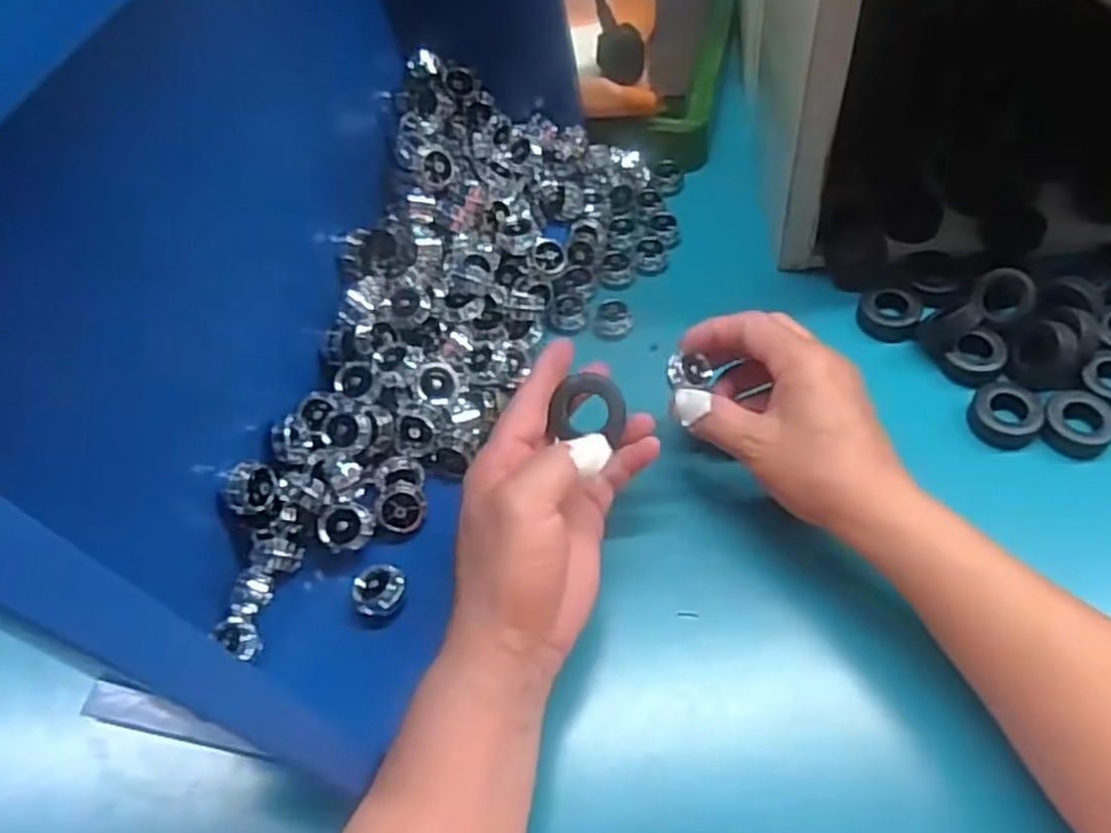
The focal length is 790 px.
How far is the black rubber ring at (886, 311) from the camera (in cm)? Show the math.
Edge pixels: (856, 313), (923, 313)
Actual size ≈ 4.1 cm
Apparent size = 923 − 856 = 67 px
Distance = focal length × actual size ÷ apparent size = 790 × 4.1 ÷ 67 = 48.3 cm
